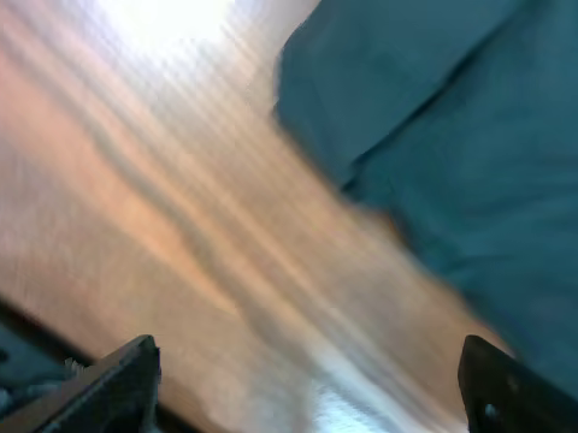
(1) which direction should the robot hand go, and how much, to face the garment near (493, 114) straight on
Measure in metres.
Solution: Right by 0.125 m / up by 0.018 m.
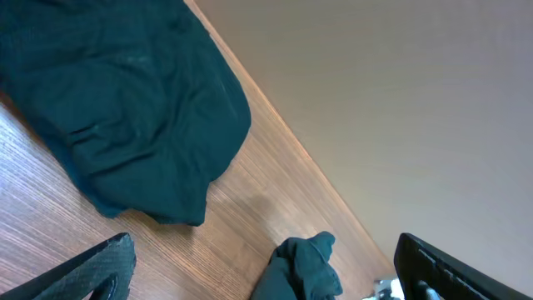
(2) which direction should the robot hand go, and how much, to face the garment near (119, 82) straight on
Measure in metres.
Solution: Left by 0.162 m / up by 0.009 m.
